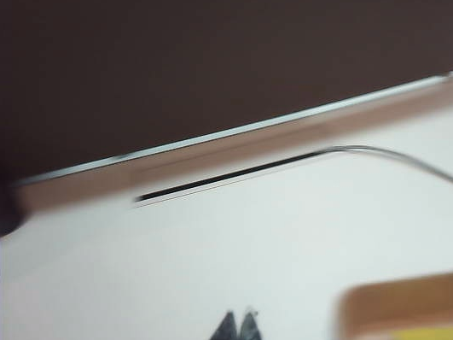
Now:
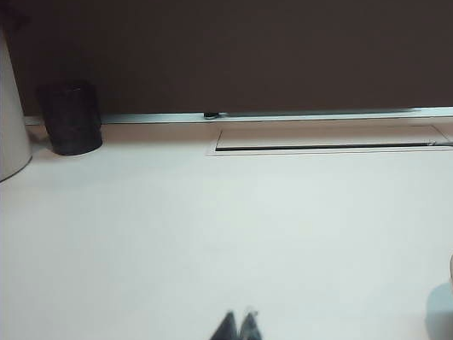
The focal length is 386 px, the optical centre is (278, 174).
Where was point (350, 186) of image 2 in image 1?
[258, 219]
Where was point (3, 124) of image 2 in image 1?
out of view
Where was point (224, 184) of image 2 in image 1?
[152, 242]
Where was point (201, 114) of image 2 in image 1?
[115, 157]
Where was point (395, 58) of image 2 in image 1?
[280, 76]
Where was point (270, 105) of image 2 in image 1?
[179, 136]
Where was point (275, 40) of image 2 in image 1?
[167, 82]
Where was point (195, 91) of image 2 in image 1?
[104, 140]
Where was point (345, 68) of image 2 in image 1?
[238, 93]
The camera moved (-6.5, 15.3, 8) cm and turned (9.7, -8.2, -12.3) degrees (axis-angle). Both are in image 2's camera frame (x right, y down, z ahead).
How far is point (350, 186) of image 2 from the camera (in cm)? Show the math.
Same point in image 1: (258, 219)
Lens distortion: small
Without the rotation = (258, 219) rotated by (-9.7, 8.2, 12.3) degrees = (297, 287)
Parallax in y = 287 - 186 = 101 px
Pixels from centre = 287 - 174 = 113 px
Depth = (focal length × move down - pixels from centre × move ahead) / parallax = (386 × 15.3 - 113 × 8) / 101 = (5905.8 - 904) / 101 = 5001.8 / 101 = 49.5 cm
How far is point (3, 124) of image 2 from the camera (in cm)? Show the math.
Same point in image 1: out of view, so can't triangulate
Estimated depth ≈ 50.6 cm
